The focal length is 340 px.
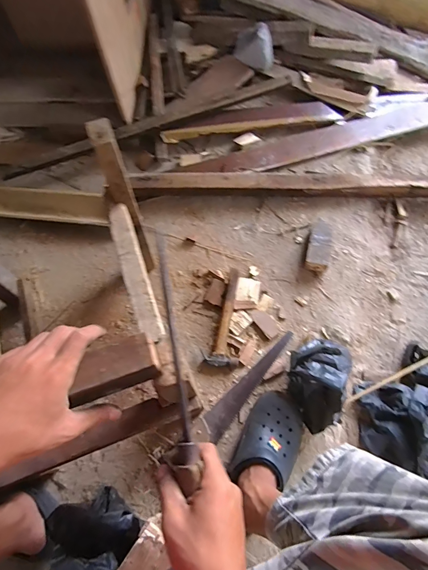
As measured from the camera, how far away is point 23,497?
2.048ft

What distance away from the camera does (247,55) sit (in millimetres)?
1141

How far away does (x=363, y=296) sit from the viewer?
87.1 centimetres

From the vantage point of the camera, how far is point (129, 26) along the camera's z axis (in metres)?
1.08

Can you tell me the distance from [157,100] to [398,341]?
1.04 m

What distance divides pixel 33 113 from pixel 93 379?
1.24 metres

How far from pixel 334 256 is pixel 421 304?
0.839 feet

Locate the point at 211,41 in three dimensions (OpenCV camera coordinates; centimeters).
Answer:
(-0.9, -88.1, 122.4)

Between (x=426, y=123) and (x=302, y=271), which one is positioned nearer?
(x=302, y=271)

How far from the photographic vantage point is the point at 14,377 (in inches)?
11.57

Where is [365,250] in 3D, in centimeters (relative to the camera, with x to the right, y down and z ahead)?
(41.9, -9.5, 93.7)

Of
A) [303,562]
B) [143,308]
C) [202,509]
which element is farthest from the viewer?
[143,308]

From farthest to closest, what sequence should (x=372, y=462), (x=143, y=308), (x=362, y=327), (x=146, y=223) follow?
(x=146, y=223) > (x=362, y=327) > (x=143, y=308) > (x=372, y=462)

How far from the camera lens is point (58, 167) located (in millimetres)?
1074

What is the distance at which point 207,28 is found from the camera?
1219 millimetres

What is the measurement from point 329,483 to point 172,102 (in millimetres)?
1165

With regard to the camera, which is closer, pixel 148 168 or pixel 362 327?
pixel 362 327

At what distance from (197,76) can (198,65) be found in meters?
0.08

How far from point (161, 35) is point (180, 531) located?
1484 mm

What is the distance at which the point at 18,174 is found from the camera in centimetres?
101.9

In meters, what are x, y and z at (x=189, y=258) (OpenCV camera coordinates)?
(-0.068, -0.074, 0.933)

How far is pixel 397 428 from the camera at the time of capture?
2.315 feet

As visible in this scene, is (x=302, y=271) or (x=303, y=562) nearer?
(x=303, y=562)
